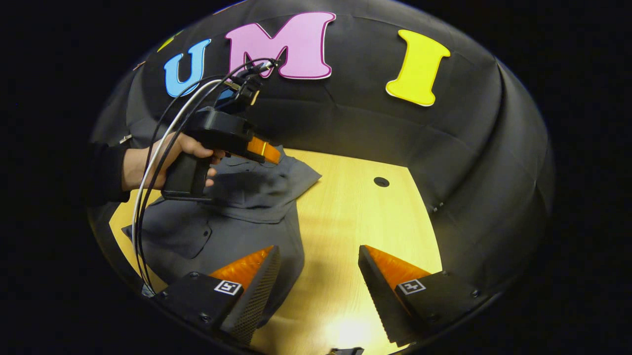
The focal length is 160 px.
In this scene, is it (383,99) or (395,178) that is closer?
(383,99)

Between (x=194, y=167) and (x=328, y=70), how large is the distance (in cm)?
41.7

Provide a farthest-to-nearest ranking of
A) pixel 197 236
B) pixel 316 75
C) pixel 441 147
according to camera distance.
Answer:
pixel 441 147, pixel 316 75, pixel 197 236

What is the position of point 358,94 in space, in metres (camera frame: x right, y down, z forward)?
(0.121, -0.290, 0.388)

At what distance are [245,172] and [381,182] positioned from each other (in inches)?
18.04

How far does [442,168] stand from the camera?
20.41 inches

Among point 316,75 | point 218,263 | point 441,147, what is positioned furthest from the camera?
point 441,147

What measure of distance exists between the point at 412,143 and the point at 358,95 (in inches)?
10.85

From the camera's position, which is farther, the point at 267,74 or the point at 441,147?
the point at 441,147

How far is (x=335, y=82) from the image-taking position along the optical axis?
367mm

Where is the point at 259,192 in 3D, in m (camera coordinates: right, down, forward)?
(-0.152, 0.033, 0.399)

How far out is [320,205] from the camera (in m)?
0.411

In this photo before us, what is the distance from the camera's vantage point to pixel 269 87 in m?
0.399

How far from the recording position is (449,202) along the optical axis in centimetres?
51.2

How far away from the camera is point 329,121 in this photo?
1.614ft

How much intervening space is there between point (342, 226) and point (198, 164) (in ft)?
1.080

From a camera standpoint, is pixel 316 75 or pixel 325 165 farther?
pixel 325 165

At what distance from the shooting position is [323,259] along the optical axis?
0.931ft

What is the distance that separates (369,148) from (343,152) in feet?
0.335

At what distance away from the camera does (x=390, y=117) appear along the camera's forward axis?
1.407ft

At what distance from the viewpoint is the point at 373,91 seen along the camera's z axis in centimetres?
37.0

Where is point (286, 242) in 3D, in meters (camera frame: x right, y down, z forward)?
(-0.066, 0.145, 0.306)

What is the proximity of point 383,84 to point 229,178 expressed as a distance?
0.561 metres
